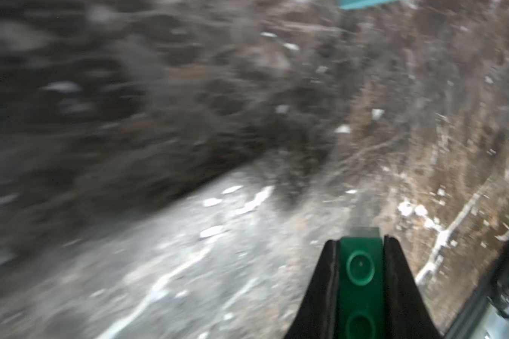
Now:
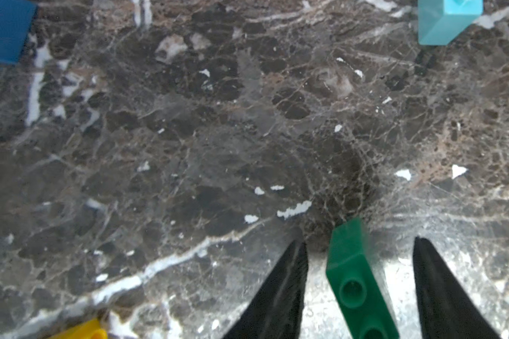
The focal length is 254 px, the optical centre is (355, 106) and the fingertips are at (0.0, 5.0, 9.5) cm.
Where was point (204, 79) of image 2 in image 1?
[60, 98]
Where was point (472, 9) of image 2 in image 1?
out of view
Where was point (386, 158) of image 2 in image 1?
[328, 122]
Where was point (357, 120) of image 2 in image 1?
[299, 95]
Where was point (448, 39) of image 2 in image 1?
[369, 4]
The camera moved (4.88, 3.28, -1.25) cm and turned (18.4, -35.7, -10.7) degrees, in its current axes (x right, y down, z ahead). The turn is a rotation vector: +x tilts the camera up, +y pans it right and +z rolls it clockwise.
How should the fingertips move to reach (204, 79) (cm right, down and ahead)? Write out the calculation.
In image 1: (60, 98)
Lens distortion: small
With the camera's turn undone = (60, 98) rotated by (-18.4, 35.7, 10.7) degrees = (290, 146)
Parallax in x = 290 - 204 = 86 px
Pixels from centre = 290 - 355 = -65 px
Depth = (focal length * move right - pixels from centre * move ahead) / parallax = (254 * 4.88 - (-65) * (-1.25)) / 86 = (1239.52 - 81.25) / 86 = 1158.27 / 86 = 13.5 cm
Right of the camera = (x - centre x) * depth / focal length = (204 - 355) * 13.5 / 254 = -8.0 cm
Down from the camera = (y - centre y) * depth / focal length = (79 - 106) * 13.5 / 254 = -1.4 cm
From the fingertips = (right, down, depth) - fingertips = (-8.0, -1.4, 13.5) - (0.0, 5.0, 9.5) = (-8.0, -6.4, 4.0) cm
Between the fingers? no
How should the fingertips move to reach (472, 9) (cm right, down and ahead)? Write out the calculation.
In image 1: out of view, so can't triangulate
Estimated depth ~ 10.0 cm
Right of the camera ~ 4.6 cm
Down from the camera ~ -3.6 cm
From the fingertips = (right, down, depth) - fingertips = (4.6, -3.6, 10.0) - (0.0, 5.0, 9.5) = (4.6, -8.6, 0.5) cm
Between the fingers? no
